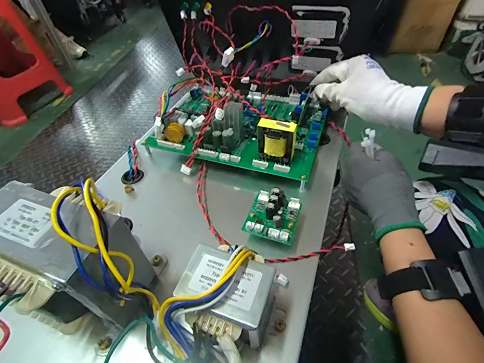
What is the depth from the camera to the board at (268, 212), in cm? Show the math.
Edge pixels: (279, 187), (262, 238)
Actual size across the view ≈ 5.5 cm
Size in pixels = √((279 − 262)² + (238 − 187)²) = 54 px
Focal length ≈ 270 px
Depth = focal length × actual size ÷ size in pixels = 270 × 5.5 ÷ 54 = 27.5 cm
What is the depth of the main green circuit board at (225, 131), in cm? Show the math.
Edge pixels: (159, 105), (320, 141)
Actual size across the view ≈ 24.4 cm
Size in pixels = √((320 − 159)² + (141 − 105)²) = 165 px
Depth = focal length × actual size ÷ size in pixels = 270 × 24.4 ÷ 165 = 39.9 cm
